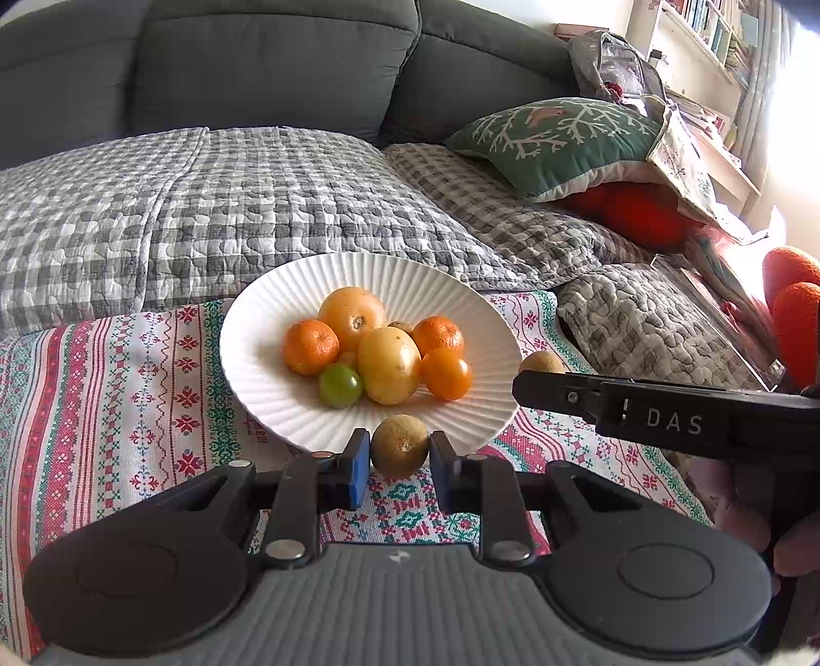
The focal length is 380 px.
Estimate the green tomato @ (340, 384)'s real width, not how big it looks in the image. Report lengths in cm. 2.7 centimeters
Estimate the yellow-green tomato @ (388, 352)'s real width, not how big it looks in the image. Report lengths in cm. 3.9 centimeters
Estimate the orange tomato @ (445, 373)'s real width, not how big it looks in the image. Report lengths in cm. 3.6 centimeters
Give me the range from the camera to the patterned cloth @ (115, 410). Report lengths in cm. 19.9 centimeters
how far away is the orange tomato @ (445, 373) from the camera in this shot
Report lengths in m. 0.238 meters
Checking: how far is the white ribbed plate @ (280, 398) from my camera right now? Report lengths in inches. 8.6 inches
